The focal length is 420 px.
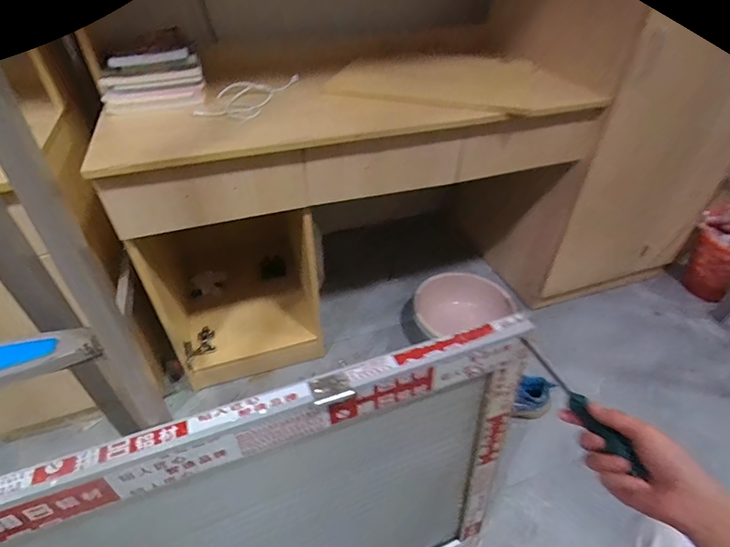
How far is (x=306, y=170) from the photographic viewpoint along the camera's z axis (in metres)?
0.906

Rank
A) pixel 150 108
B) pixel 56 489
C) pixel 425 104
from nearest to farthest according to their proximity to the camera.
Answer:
pixel 56 489 → pixel 150 108 → pixel 425 104

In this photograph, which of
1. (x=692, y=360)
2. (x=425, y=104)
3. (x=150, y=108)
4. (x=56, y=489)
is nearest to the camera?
(x=56, y=489)

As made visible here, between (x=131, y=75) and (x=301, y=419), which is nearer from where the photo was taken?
(x=301, y=419)

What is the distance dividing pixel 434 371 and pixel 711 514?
0.283m

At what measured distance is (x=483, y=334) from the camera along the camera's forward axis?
0.549 metres

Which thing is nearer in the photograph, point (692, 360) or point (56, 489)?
point (56, 489)

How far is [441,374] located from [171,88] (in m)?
0.867

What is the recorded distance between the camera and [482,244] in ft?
5.342

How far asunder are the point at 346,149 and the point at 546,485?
0.908 meters

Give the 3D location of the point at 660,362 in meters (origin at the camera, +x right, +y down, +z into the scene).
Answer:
(0.889, 0.268, 1.257)

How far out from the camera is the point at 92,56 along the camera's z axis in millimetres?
927

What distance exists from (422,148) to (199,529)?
80.8cm

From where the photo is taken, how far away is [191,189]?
0.850 m

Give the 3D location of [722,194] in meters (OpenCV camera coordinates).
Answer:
(1.040, -0.229, 1.215)

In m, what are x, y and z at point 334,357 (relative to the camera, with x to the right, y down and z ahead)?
(-0.100, 0.272, 1.354)

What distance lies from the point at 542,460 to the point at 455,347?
2.275ft

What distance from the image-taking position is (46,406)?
43.78 inches

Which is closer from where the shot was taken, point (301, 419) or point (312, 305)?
point (301, 419)

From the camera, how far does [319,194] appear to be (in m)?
0.941

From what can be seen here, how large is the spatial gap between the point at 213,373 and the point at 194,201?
558mm

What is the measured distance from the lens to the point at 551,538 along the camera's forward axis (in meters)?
0.926

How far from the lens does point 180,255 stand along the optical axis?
129.7 cm
